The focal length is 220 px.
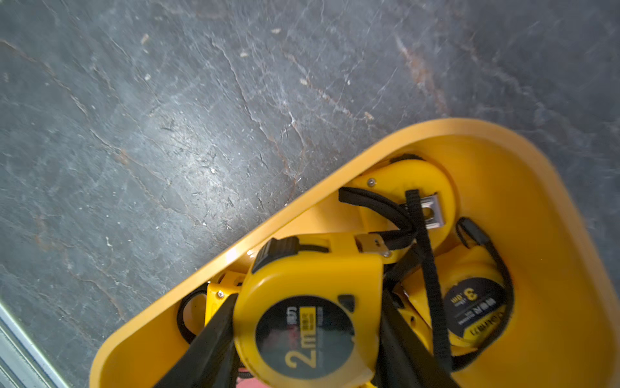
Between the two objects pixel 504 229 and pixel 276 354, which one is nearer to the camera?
pixel 276 354

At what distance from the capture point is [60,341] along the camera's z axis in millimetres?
191

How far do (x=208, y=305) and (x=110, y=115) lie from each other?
0.14m

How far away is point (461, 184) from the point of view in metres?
0.13

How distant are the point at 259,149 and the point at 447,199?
12.2 centimetres

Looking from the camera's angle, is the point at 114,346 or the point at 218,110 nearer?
the point at 114,346

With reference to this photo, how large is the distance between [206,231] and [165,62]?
0.11m

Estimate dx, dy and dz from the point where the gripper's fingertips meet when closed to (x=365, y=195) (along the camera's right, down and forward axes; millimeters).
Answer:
(34, -47, 33)

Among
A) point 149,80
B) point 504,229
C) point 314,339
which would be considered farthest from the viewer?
point 149,80

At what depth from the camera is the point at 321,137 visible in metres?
0.15

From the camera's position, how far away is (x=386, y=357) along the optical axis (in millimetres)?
75

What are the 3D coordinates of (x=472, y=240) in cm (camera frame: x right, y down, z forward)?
(10.3, 3.0, 13.3)

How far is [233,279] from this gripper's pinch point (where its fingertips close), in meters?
0.07

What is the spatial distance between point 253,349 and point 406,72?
0.535 feet

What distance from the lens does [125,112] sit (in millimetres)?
151

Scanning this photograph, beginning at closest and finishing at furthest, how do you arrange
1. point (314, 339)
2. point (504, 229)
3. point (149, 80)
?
point (314, 339)
point (504, 229)
point (149, 80)

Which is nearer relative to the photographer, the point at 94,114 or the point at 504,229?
the point at 504,229

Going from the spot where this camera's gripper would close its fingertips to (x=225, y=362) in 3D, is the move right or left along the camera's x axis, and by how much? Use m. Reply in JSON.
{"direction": "left", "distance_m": 0.029}

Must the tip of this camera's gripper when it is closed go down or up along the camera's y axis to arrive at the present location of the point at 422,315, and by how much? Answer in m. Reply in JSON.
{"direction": "down", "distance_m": 0.022}

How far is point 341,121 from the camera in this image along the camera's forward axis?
145 mm

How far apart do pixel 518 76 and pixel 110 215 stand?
0.975 feet

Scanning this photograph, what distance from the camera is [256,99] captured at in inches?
5.72

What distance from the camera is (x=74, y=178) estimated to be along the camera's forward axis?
6.38 inches

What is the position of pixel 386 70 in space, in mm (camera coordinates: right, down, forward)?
(51, -70, 139)

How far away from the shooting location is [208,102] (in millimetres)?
147

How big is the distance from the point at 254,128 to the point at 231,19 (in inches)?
2.50

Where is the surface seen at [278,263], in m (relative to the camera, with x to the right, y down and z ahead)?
(-0.011, 0.027, 0.083)
